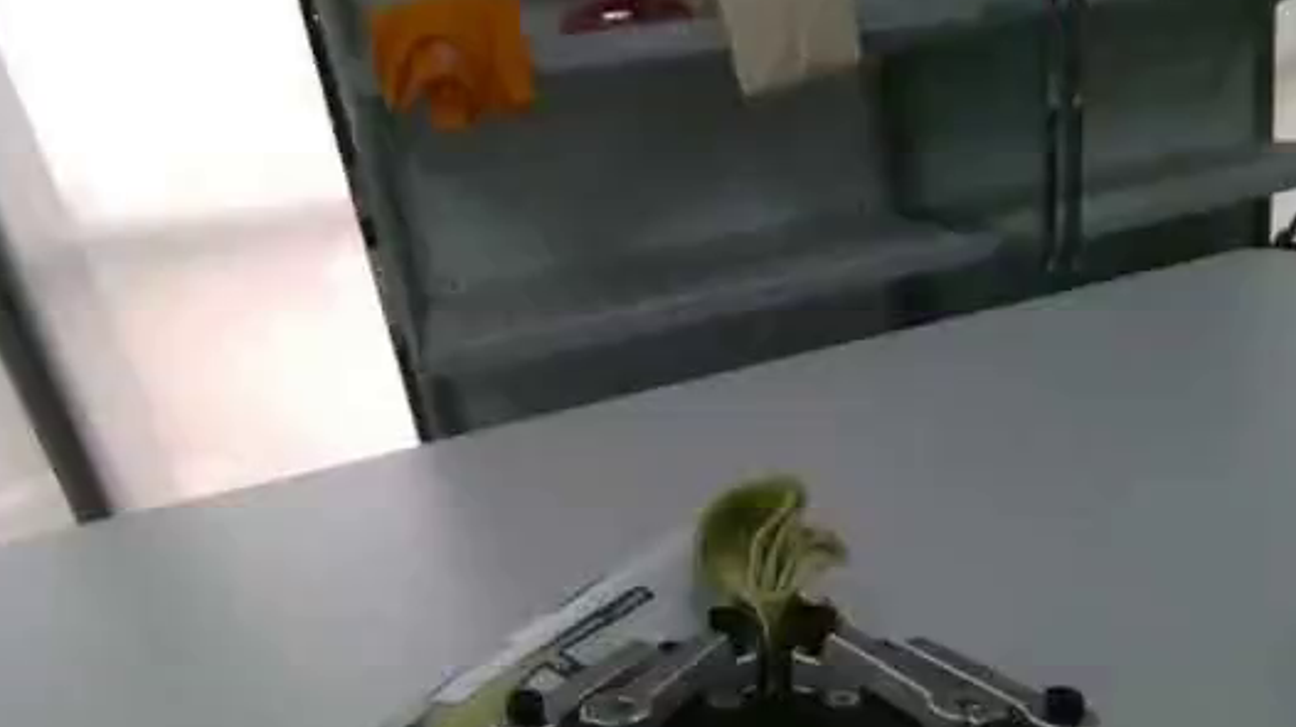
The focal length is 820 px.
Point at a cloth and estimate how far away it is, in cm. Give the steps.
Pixel: (452, 50)
Opposite edges: (377, 77), (526, 44)
Apparent size = √((526 − 377)² + (77 − 44)²) = 153 px
Actual size ≈ 18.3 cm
Distance = focal length × actual size ÷ apparent size = 820 × 18.3 ÷ 153 = 98.1 cm
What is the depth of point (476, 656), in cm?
33.9
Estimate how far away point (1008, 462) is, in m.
0.435
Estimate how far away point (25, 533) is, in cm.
153.7
